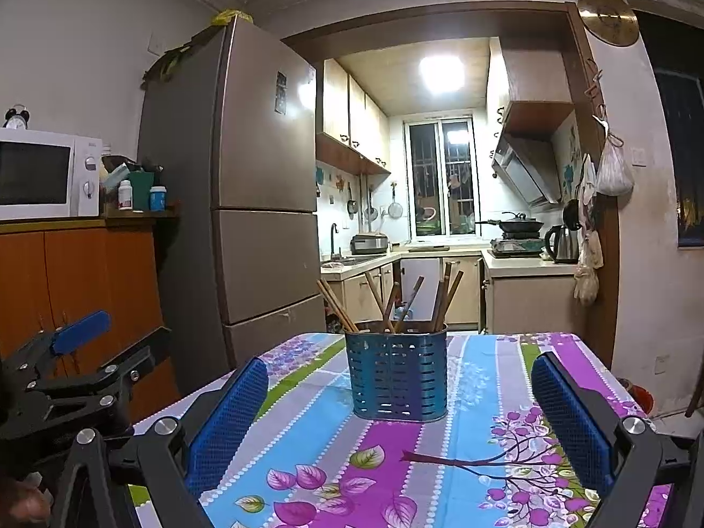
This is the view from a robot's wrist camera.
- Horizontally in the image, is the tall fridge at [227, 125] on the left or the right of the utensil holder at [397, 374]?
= left
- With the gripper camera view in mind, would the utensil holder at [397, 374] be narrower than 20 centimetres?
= yes
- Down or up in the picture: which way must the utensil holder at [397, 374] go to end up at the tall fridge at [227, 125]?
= up
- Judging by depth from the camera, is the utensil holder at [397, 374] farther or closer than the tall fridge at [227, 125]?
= closer
